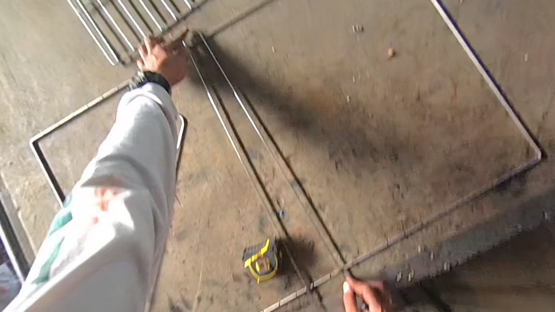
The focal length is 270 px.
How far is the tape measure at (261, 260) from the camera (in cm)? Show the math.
Endpoints: (244, 267), (280, 251)
Real span: about 7.7 cm
Apparent span = sqrt((280 - 244)^2 + (267 - 251)^2) = 39 px
Depth = focal length * real span / apparent span = 270 * 7.7 / 39 = 53.3 cm
